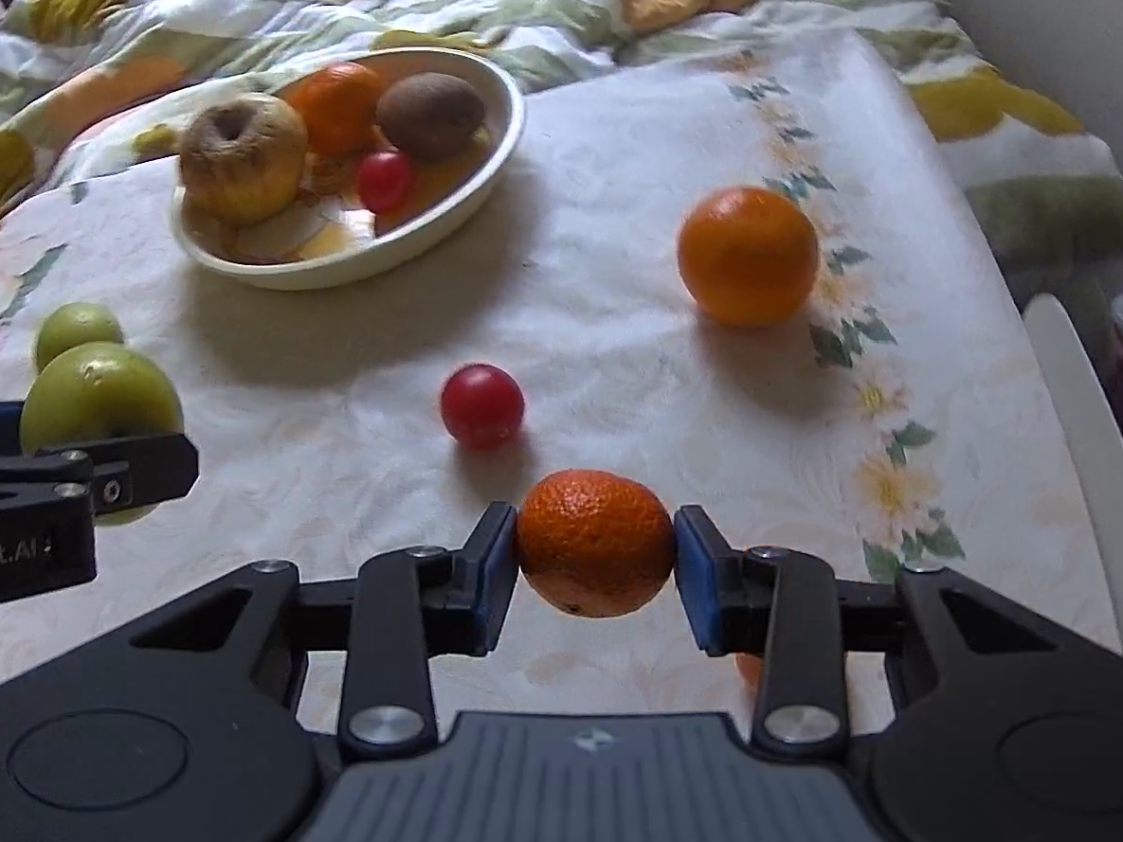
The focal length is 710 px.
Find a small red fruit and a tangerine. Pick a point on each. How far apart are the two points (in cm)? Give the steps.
Small red fruit: at (479, 401), depth ≈ 24.4 cm
Tangerine: at (748, 247), depth ≈ 25.3 cm
Offset across the image ≈ 11.1 cm
Depth offset = 25.3 - 24.4 = 0.9 cm
Distance = sqrt(offset across the image^2 + depth offset^2) = sqrt(11.1^2 + 0.9^2) = 11.1 cm
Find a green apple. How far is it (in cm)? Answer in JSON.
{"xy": [79, 324], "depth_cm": 25.8}
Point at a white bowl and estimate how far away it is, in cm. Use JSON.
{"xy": [495, 84], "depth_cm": 36.0}
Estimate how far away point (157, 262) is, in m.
0.343
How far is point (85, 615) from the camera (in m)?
0.217
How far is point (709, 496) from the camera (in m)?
0.238
